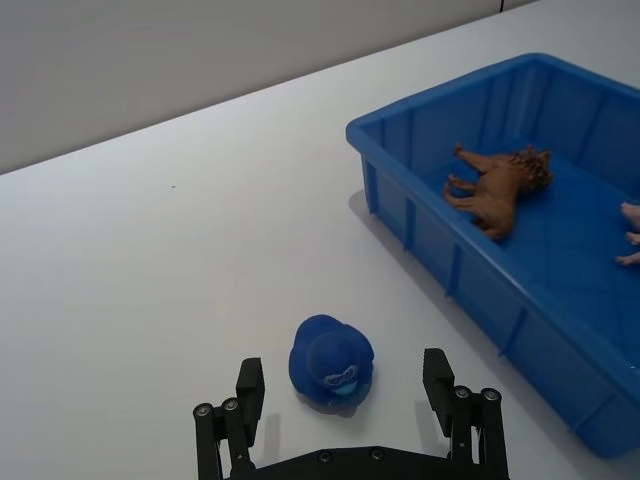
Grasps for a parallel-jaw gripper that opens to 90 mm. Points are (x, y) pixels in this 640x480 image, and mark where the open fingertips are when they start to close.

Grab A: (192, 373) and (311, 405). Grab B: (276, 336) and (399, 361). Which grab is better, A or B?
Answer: B

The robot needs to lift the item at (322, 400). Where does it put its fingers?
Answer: [[315, 446], [338, 295]]

